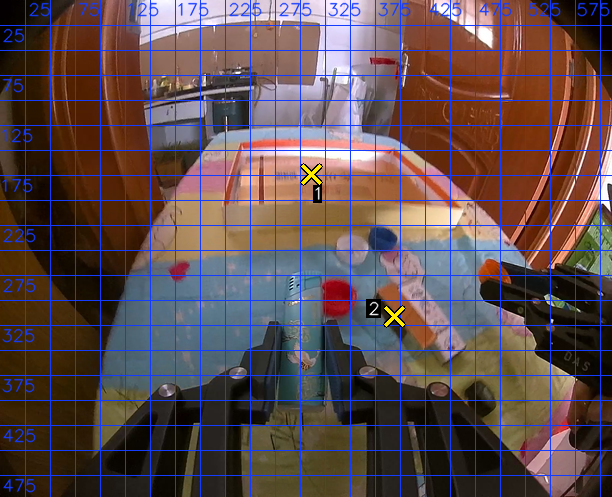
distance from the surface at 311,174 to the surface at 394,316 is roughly 0.251 meters
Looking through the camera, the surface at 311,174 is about 0.334 meters away.
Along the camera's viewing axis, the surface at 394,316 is 0.165 meters out.
